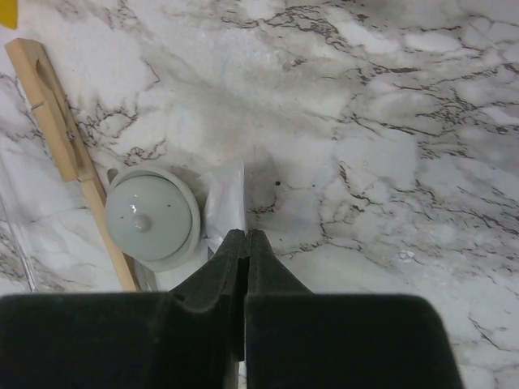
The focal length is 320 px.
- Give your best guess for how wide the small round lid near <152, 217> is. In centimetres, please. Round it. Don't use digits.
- Five centimetres
